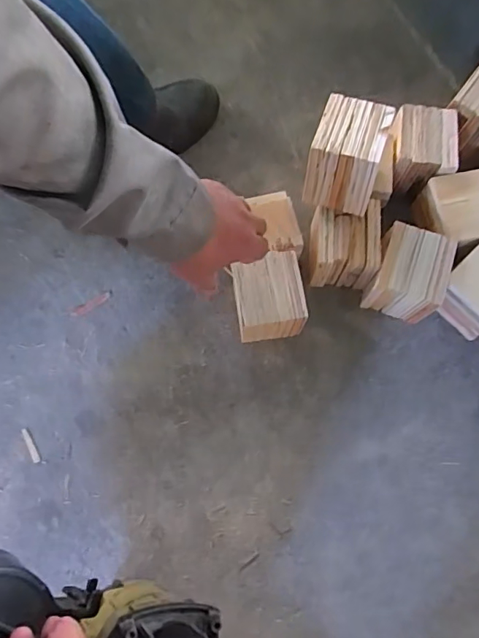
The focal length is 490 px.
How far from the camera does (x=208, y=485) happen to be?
2.017 feet

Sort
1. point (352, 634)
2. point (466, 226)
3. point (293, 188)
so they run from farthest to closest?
point (293, 188) → point (466, 226) → point (352, 634)

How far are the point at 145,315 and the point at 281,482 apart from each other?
28.6 centimetres

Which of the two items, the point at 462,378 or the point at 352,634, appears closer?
the point at 352,634

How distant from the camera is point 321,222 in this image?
24.60 inches

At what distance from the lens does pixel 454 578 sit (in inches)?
23.28

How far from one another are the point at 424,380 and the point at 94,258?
1.616 feet

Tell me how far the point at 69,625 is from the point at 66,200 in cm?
32.6

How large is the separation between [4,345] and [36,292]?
3.28 inches

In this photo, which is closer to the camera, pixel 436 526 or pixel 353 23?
pixel 436 526

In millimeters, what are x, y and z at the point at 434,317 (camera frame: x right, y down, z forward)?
(275, -2, 683)

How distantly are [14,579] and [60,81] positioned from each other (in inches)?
16.77

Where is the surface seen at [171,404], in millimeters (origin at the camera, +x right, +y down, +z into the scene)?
(-89, 113, 637)

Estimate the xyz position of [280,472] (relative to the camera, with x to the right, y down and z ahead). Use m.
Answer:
(0.053, 0.198, 0.624)

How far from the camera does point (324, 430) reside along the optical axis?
0.640 meters

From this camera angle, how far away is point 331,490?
617mm

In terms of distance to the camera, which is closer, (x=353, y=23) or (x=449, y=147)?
(x=449, y=147)

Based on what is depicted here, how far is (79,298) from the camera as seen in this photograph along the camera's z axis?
0.673m

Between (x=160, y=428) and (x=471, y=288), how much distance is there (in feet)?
1.440

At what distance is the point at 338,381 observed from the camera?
658 mm

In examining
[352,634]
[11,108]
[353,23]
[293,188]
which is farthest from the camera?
[353,23]

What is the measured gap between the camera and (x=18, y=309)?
0.666 metres

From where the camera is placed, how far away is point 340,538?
0.600 metres
